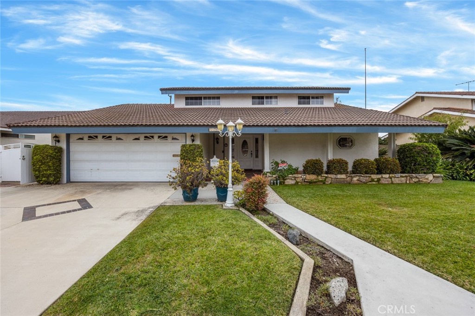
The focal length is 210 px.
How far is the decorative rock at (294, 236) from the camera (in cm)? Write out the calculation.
Edge pixels: (293, 229), (293, 245)
True size ≈ 29.2 cm
Apparent size = 245 − 229 = 16 px
Distance = focal length × true size ÷ apparent size = 210 × 29.2 ÷ 16 = 383.2 cm
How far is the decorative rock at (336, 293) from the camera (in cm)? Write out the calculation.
Edge pixels: (337, 277), (337, 306)
True size ≈ 34.8 cm
Apparent size = 306 − 277 = 29 px
Distance = focal length × true size ÷ apparent size = 210 × 34.8 ÷ 29 = 252.0 cm
